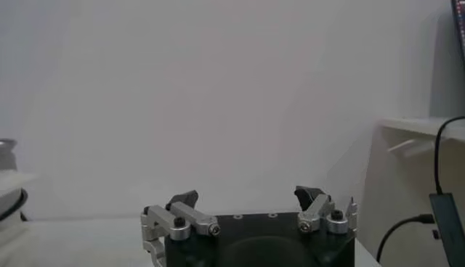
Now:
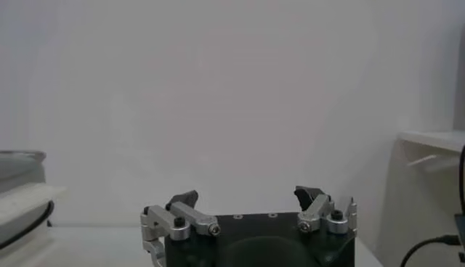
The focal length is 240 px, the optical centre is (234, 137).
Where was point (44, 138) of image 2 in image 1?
[16, 128]
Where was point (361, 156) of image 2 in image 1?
[344, 142]
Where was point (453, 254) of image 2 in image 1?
[428, 232]
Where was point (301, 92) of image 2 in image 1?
[285, 79]
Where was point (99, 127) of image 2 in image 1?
[77, 115]
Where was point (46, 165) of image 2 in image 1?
[19, 154]
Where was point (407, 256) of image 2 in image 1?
[386, 235]
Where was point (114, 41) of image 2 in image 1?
[91, 24]
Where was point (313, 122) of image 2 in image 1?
[297, 110]
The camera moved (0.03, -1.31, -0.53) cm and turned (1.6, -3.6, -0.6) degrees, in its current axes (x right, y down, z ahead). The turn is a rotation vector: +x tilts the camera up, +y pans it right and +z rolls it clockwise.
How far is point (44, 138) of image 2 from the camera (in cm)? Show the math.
In image 1: (16, 128)
Lens distortion: small
With the camera's turn undone = (16, 128) rotated by (-1.6, 3.6, 0.6) degrees = (42, 133)
Shift in y = 133 - 138 = -5 px, too small to triangulate
Depth by eye ≈ 58.3 cm
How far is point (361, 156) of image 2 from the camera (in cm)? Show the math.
In image 1: (344, 142)
Lens distortion: small
With the camera's turn undone = (344, 142) rotated by (-1.6, 3.6, 0.6) degrees = (363, 150)
Shift in y = 150 - 156 = -6 px, too small to triangulate
Depth by eye ≈ 56.8 cm
